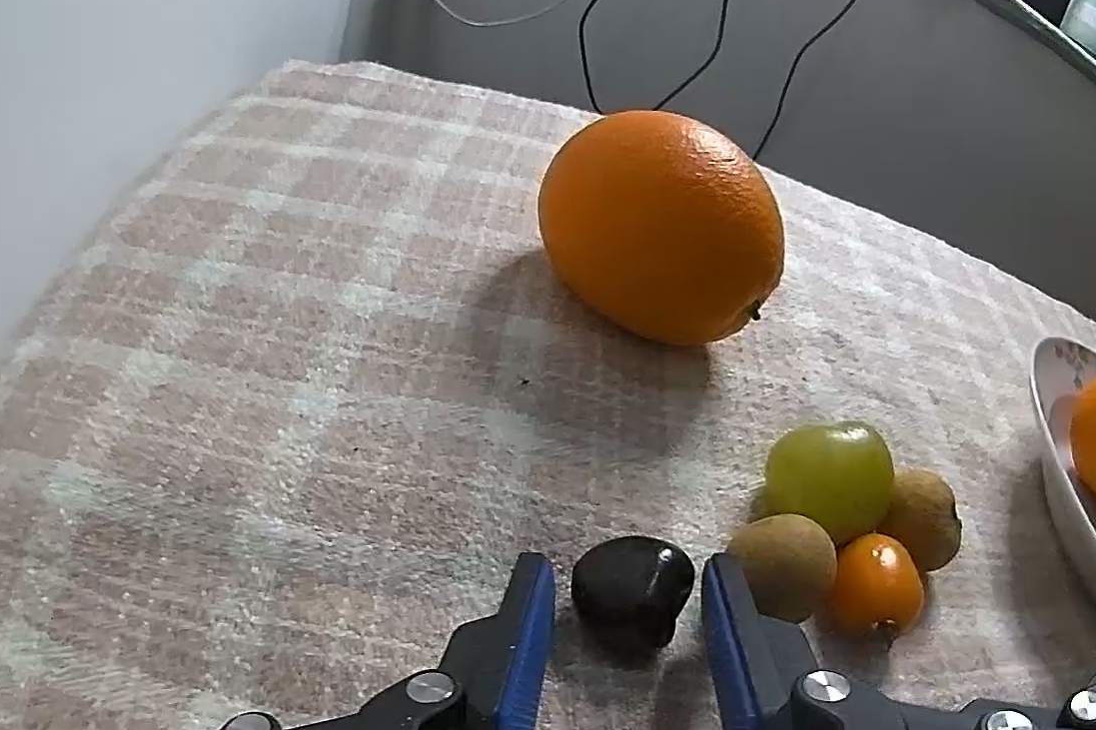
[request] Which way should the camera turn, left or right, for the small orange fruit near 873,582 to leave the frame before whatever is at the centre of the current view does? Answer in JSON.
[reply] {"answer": "left"}
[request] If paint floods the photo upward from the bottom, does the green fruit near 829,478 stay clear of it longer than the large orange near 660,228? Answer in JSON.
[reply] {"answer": "no"}
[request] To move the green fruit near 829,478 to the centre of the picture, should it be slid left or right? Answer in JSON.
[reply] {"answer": "left"}
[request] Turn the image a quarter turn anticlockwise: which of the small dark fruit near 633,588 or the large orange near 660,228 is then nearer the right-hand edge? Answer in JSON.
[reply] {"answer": "the small dark fruit"}
